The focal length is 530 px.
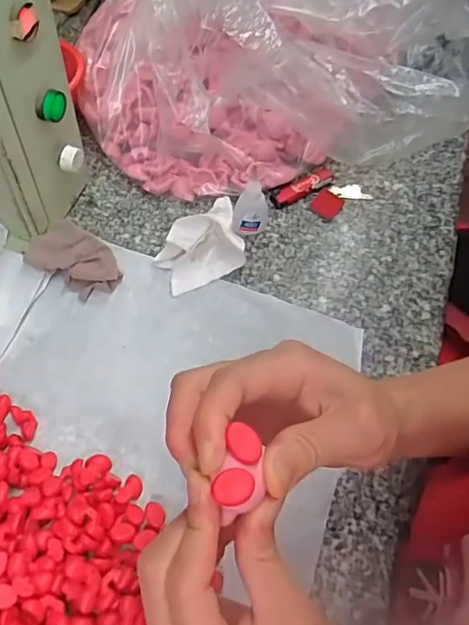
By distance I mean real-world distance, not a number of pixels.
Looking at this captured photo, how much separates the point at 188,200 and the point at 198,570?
0.41 metres

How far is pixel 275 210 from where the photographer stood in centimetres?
57.2

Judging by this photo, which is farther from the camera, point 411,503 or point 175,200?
point 175,200

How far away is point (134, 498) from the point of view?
414 mm

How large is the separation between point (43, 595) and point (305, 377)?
235mm

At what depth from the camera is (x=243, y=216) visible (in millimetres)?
527

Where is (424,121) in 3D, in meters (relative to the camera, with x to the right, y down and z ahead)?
(0.191, -0.194, 0.539)

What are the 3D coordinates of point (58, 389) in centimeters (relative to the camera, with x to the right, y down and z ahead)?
(-15.1, 6.4, 45.0)

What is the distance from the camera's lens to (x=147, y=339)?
485 millimetres

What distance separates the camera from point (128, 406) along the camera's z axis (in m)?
0.45

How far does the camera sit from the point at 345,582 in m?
0.40

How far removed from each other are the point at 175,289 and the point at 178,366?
78 millimetres

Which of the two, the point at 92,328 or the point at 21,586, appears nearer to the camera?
the point at 21,586

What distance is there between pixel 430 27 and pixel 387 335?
0.38 meters

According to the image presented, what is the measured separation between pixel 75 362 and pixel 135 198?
0.20m

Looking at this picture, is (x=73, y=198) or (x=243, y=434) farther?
(x=73, y=198)

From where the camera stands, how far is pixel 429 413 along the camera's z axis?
314 mm

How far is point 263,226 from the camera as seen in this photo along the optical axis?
1.836 ft

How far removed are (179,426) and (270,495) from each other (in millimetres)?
48

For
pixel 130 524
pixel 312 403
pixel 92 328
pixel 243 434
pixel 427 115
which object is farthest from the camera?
pixel 427 115

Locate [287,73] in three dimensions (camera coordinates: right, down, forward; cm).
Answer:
(5.1, -22.9, 48.9)

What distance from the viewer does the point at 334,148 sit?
1.804 ft

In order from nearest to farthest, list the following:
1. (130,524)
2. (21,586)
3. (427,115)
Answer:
(21,586) < (130,524) < (427,115)
